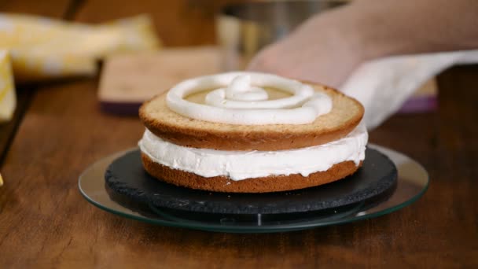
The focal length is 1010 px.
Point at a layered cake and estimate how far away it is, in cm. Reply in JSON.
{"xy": [251, 134], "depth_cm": 83.6}
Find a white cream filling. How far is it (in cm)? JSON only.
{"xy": [256, 159], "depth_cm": 84.7}
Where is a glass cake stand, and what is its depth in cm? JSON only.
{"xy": [260, 222], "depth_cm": 79.9}
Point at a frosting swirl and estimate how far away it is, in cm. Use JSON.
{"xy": [249, 100], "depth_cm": 89.4}
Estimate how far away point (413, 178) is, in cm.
91.1
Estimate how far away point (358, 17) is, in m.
1.154
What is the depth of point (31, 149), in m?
1.131
